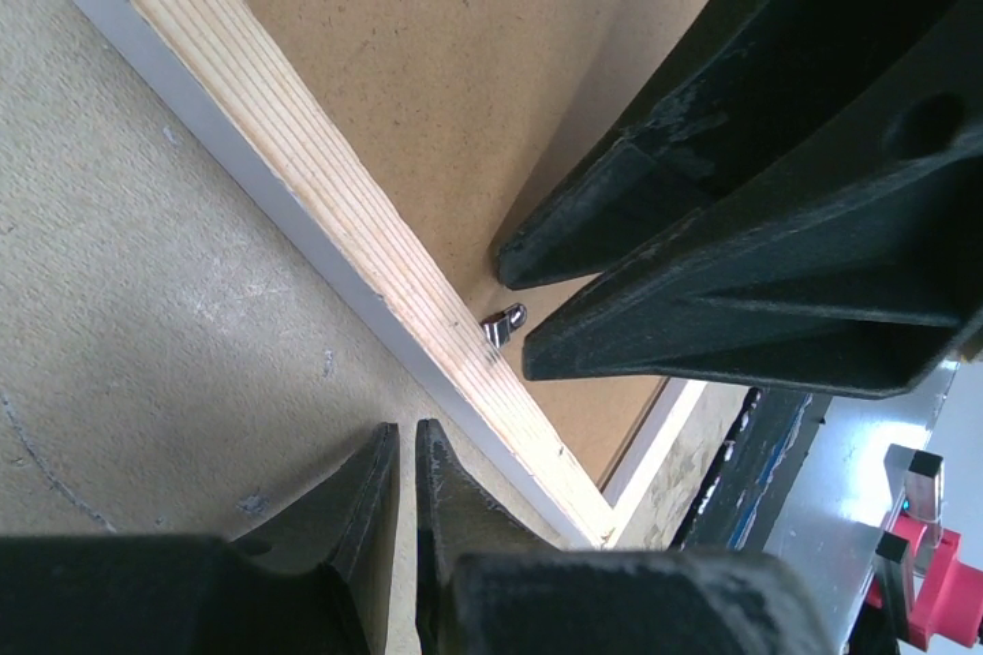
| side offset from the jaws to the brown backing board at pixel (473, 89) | 0.015 metres to the right. |
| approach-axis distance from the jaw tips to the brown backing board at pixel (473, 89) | 0.051 metres. |
